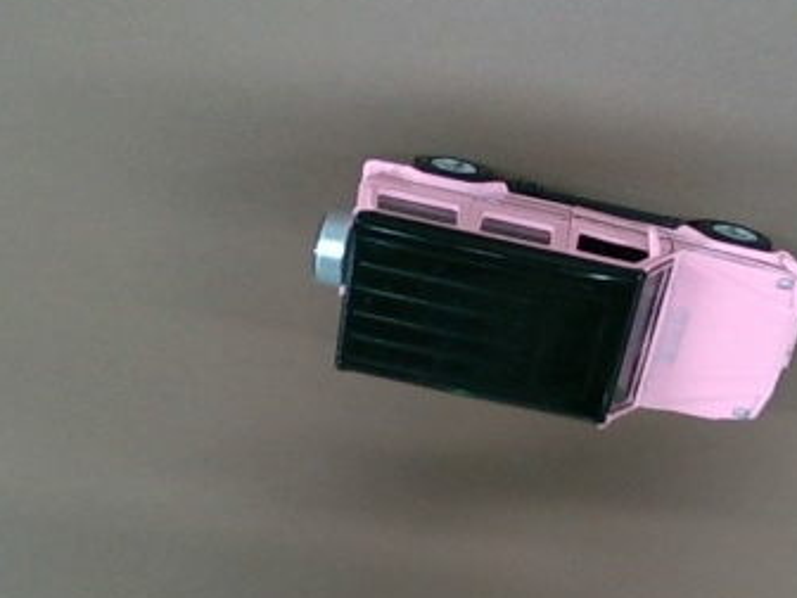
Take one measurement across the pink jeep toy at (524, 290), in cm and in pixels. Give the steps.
Actual span ≈ 12.9 cm
Endpoints: (315, 244), (792, 350)
Span in pixels = √((792 - 315)² + (350 - 244)²) = 489 px
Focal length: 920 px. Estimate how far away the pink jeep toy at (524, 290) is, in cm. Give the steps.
Distance = focal length · actual span / span in pixels = 920 · 12.9 / 489 = 24.3 cm
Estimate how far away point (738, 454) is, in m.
0.290
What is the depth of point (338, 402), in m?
0.287
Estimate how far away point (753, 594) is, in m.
0.311
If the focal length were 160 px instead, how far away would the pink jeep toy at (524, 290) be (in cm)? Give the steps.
Distance = focal length · actual span / span in pixels = 160 · 12.9 / 489 = 4.2 cm
